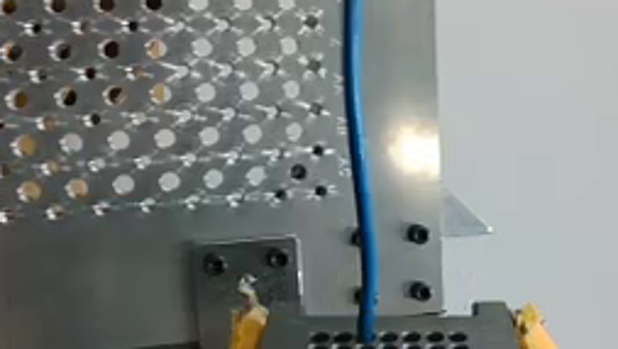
- the depth at the surface at (321, 237)? Reply in plain English.
- About 36.1 cm.
- The surface at (521, 159) vs the surface at (54, 18), which is nearer the lens? Reply in plain English.
- the surface at (54, 18)
- For this image, determine the depth of the surface at (316, 235). Reply in plain English.
- Looks like 36.1 cm.
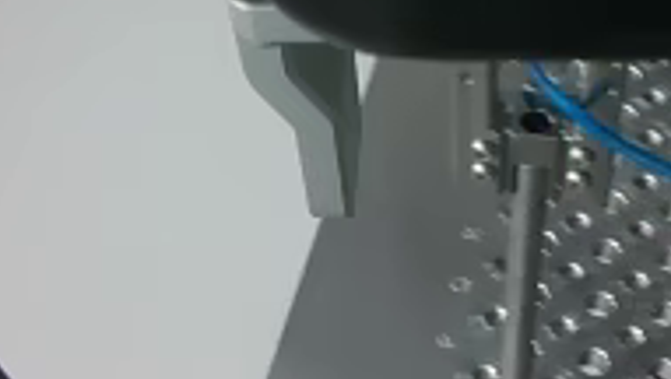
- the depth at the surface at (567, 257)? Reply in plain English.
- About 32.6 cm.
- The post located at (518, 293) vs the clip located at (528, 149), which is nearer the lens? Reply in plain English.
- the clip
- For this image, determine the depth of the surface at (384, 321). Reply in plain English.
- Looks like 31.9 cm.
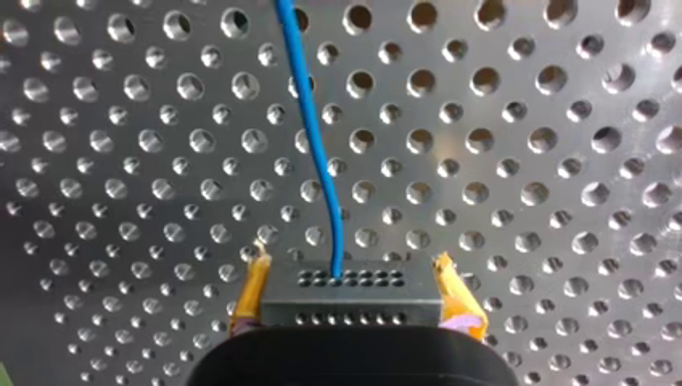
- the depth at the surface at (63, 116)? Reply in plain English.
- About 18.3 cm.
- The grey connector block located at (349, 298) vs the perforated table located at (546, 161), which is nearer the lens? Reply in plain English.
- the grey connector block
- For this image, determine the depth of the surface at (312, 234). Reply in plain English.
- Looks like 19.5 cm.
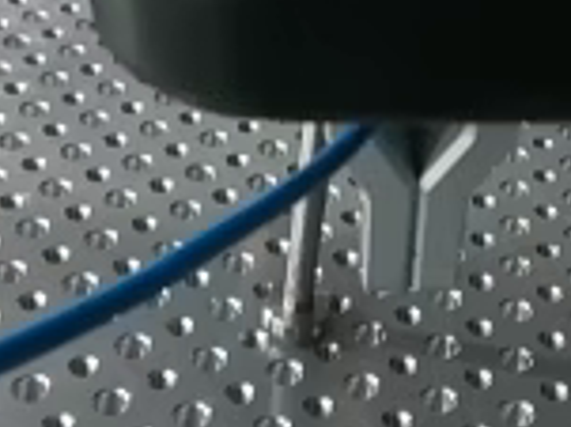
- the depth at the thin post located at (308, 258)? Reply in plain English.
- About 29.4 cm.
- For this image, determine the depth of the surface at (342, 262). Reply in plain English.
- Looks like 33.7 cm.
